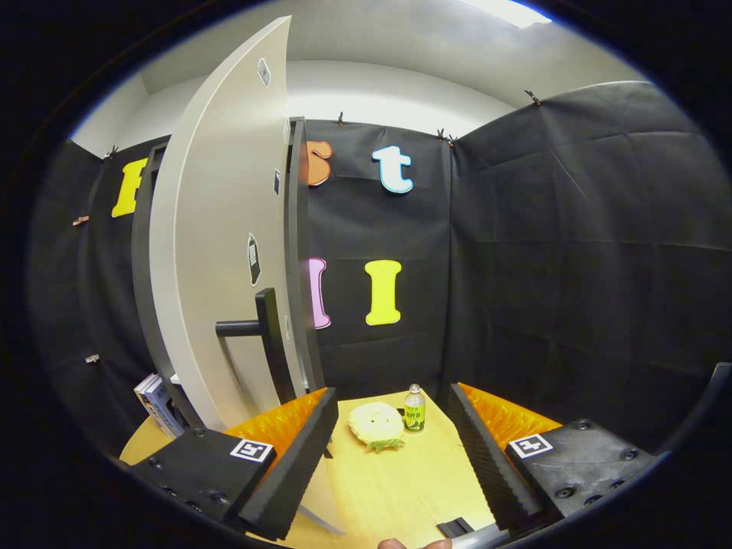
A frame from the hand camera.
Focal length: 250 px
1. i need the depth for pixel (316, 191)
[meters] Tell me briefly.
About 0.964 metres from the camera.
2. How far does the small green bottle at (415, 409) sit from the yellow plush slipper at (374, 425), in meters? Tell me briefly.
Somewhere around 0.129 metres.
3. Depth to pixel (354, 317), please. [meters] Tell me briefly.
Approximately 1.034 metres.
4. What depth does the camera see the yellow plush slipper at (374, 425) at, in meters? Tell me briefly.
About 0.583 metres.
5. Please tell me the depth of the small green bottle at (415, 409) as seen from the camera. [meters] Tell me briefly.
Maybe 0.617 metres.
